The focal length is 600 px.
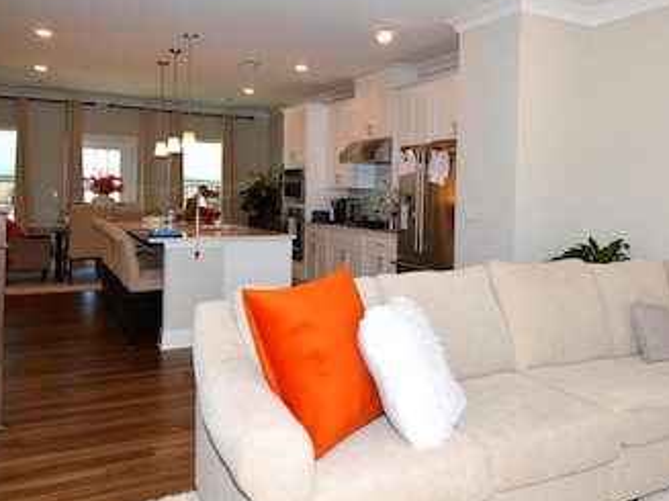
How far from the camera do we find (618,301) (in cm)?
316

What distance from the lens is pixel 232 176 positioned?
10.9m

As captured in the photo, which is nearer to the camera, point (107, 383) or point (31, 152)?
point (107, 383)

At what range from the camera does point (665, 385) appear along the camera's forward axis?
8.53 feet

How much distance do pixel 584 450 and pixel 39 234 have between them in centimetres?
809

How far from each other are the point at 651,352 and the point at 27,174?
366 inches

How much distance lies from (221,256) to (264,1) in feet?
6.89

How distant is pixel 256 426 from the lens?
71.2 inches

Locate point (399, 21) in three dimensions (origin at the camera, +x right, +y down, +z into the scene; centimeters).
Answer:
(54, -189, 471)

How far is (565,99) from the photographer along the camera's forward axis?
427 centimetres

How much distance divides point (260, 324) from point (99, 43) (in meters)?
5.19

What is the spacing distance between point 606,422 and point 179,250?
3589mm

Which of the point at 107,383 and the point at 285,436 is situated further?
the point at 107,383

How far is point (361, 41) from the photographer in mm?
5432

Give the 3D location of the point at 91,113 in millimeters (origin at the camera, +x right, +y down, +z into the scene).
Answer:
(-3884, -2258, 9984)

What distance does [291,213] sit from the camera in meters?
8.93

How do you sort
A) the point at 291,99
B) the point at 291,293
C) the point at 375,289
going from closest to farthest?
the point at 291,293, the point at 375,289, the point at 291,99

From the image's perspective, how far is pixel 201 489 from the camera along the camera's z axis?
2599 mm

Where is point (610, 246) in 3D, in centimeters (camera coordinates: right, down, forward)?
(193, -3, 401)

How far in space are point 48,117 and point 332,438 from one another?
930 centimetres

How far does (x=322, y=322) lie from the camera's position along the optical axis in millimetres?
2168

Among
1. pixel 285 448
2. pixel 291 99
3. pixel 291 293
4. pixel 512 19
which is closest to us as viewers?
pixel 285 448

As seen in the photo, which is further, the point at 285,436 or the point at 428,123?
the point at 428,123
